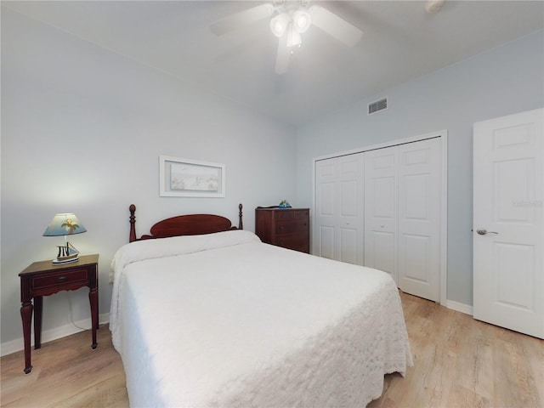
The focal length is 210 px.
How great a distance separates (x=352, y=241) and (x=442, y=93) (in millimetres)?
2173

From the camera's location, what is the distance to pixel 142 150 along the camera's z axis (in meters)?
2.28

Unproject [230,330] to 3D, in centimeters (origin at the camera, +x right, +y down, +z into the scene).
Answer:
(-17, 52, 85)

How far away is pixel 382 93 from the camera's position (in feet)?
9.34

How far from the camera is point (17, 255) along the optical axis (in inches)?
67.1

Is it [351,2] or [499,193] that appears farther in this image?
[499,193]

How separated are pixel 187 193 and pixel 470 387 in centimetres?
295

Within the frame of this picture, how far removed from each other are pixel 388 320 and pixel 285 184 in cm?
276

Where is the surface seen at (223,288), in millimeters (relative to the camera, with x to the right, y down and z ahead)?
(-300, 518, 1269)

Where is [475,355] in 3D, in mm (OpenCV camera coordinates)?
(1559, 1162, 1585)

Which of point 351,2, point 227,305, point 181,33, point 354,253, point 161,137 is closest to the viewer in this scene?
point 227,305

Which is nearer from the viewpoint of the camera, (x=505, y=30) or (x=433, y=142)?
(x=505, y=30)

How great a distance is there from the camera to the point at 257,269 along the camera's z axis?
161 cm

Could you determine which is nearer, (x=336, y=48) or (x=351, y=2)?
(x=351, y=2)

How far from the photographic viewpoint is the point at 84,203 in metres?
1.97

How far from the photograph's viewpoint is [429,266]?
98.0 inches

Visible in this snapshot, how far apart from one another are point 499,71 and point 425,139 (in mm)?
803

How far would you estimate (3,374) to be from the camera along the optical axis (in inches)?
57.4

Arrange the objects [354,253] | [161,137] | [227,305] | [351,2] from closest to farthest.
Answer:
[227,305]
[351,2]
[161,137]
[354,253]

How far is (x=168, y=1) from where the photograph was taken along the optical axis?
61.7 inches

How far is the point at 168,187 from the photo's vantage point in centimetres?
246

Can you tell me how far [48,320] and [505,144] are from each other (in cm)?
444

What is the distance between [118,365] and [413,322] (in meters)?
2.59
